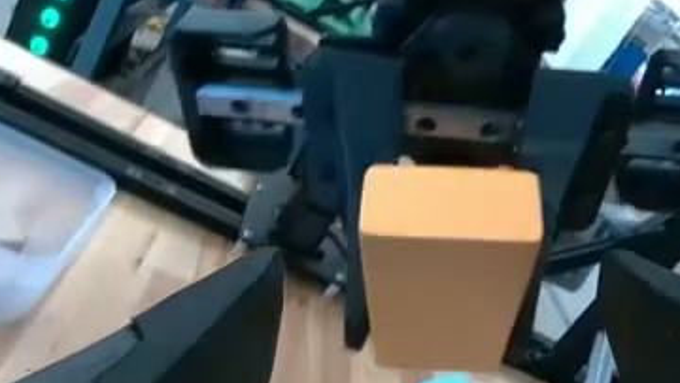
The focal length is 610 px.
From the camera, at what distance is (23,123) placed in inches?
23.97

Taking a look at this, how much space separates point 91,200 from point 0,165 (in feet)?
0.265

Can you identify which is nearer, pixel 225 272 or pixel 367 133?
pixel 225 272

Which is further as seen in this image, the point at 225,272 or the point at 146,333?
the point at 225,272

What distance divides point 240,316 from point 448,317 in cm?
5.7

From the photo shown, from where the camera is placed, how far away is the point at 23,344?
425mm

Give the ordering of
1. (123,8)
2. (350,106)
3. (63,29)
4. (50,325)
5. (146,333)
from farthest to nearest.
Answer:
1. (63,29)
2. (123,8)
3. (50,325)
4. (350,106)
5. (146,333)

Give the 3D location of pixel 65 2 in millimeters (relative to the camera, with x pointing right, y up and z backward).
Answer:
(-975, 677, -2257)

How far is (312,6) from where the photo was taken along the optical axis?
1702mm

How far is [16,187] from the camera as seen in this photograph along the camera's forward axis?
0.526 meters

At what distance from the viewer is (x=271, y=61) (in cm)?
22.0

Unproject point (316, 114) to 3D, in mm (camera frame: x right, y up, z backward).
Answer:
(-7, 26, -206)

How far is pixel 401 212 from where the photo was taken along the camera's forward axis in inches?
4.36

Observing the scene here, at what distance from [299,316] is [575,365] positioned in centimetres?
35.8

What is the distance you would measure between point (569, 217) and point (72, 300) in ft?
1.278

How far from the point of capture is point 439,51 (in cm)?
20.1

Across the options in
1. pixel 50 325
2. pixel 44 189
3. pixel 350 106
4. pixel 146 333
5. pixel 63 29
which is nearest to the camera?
pixel 146 333

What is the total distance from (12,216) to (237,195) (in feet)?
0.772

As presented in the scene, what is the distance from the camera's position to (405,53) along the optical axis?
0.666 ft

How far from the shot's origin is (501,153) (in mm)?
204

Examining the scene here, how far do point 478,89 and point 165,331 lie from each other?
15.4 cm

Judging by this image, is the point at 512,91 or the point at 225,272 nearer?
the point at 225,272

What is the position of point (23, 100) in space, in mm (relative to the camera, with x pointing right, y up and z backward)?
(-313, 91, -635)
